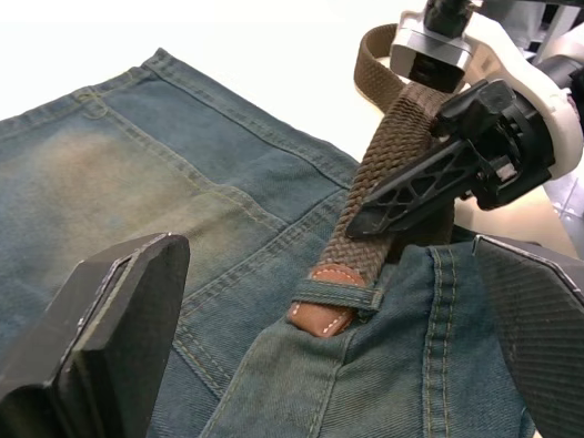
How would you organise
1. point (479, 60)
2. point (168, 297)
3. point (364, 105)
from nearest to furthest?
point (168, 297) → point (479, 60) → point (364, 105)

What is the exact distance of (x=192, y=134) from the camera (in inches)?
13.76

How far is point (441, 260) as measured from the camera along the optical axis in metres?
0.22

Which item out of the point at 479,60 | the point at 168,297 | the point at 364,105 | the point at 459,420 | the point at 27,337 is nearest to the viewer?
the point at 27,337

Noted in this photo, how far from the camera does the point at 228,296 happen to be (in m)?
0.23

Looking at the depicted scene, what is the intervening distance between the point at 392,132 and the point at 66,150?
0.785 ft

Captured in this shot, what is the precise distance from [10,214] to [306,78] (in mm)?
284

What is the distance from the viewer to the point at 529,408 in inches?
3.13

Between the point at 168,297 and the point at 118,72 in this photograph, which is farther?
the point at 118,72

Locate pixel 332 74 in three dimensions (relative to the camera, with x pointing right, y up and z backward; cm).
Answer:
(4.1, 14.6, -44.3)

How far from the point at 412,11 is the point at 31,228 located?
0.837 ft

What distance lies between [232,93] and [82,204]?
0.574 ft

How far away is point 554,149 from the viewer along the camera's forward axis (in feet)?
0.69

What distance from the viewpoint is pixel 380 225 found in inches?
9.18

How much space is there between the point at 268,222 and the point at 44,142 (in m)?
0.19

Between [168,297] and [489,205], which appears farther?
[489,205]

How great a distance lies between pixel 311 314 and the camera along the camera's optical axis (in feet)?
0.71

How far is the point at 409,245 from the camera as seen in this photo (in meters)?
0.24

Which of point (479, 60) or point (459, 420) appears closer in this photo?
point (459, 420)

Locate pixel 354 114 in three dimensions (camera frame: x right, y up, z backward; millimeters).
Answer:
(56, 92, -388)

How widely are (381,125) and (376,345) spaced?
138 mm

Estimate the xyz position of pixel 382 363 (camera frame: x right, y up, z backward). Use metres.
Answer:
(0.043, -0.068, -0.203)

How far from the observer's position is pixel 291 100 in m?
0.40
